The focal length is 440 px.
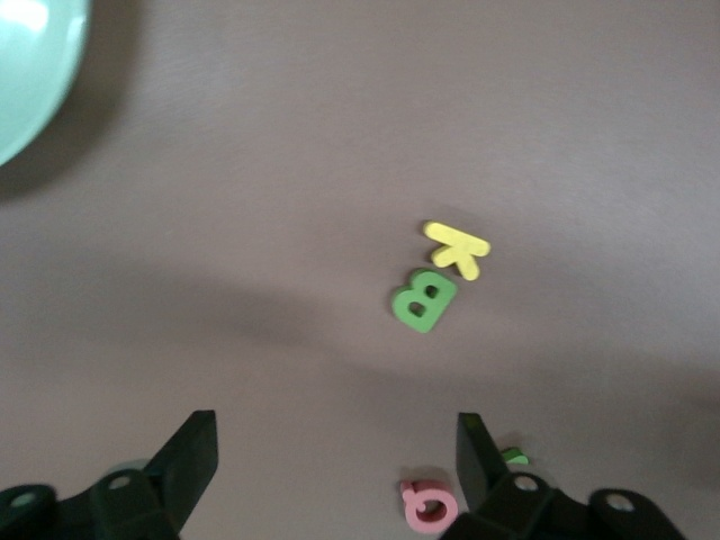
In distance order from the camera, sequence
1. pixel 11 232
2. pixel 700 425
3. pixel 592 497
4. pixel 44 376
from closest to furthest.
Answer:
pixel 592 497 < pixel 11 232 < pixel 44 376 < pixel 700 425

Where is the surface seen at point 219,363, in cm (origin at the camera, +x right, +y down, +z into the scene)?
(-7.9, 4.9, 23.8)

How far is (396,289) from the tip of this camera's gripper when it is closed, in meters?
0.091

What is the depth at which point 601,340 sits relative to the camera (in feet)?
0.802

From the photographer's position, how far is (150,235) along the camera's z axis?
219mm

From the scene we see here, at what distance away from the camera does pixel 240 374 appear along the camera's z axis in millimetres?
241

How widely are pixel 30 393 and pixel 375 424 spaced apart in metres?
0.192

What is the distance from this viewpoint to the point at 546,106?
0.692ft

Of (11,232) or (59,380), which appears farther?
(59,380)

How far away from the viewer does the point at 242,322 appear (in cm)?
23.3

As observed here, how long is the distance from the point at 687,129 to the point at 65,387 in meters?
0.354

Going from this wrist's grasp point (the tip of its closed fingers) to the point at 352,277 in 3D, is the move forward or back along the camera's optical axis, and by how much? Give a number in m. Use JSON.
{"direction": "forward", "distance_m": 0.065}

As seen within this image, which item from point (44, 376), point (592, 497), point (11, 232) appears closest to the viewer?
point (592, 497)

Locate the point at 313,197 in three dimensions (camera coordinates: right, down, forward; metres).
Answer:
(-0.025, -0.039, 0.217)

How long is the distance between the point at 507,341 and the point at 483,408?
0.043 metres

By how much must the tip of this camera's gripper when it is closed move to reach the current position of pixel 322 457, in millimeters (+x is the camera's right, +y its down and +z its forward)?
(-14, 45, 92)

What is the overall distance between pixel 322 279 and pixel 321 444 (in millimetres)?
100

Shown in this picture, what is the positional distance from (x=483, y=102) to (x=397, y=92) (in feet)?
0.137

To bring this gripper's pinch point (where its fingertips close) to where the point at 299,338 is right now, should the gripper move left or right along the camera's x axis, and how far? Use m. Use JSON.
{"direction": "left", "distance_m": 0.024}

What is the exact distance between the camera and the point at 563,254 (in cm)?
23.1

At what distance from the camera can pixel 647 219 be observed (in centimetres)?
22.8

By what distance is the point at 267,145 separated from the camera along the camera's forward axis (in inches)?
8.28

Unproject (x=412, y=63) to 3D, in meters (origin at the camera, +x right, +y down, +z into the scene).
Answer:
(0.023, -0.099, 0.204)

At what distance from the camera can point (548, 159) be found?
21.8 cm

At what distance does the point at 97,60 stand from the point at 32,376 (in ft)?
0.554

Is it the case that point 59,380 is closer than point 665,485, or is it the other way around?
point 59,380

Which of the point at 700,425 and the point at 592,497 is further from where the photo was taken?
the point at 700,425
